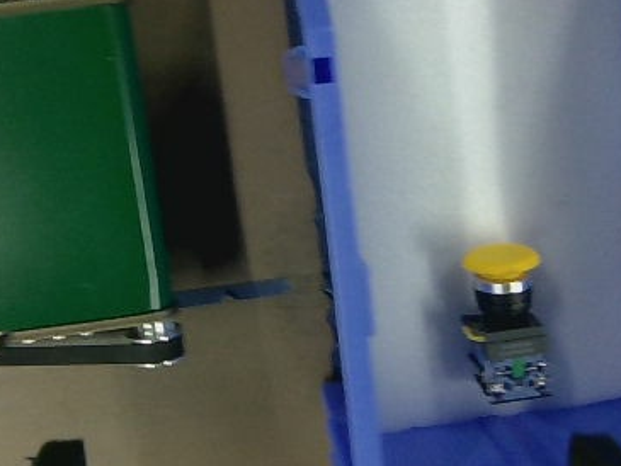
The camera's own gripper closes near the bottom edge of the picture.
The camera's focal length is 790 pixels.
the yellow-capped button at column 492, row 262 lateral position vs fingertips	Right by 10.5 cm.
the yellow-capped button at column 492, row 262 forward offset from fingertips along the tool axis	24.6 cm.
